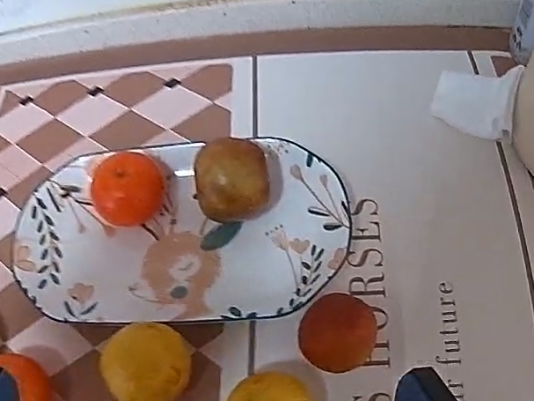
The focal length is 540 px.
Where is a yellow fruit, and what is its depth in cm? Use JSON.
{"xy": [145, 364], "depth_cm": 34.8}
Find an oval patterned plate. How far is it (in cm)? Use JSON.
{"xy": [51, 271], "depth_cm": 44.6}
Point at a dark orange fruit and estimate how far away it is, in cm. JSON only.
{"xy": [339, 330], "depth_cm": 34.2}
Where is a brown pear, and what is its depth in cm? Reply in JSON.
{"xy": [229, 178], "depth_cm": 39.6}
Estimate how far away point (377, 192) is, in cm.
44.0
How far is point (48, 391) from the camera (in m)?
0.381
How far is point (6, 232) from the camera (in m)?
0.488
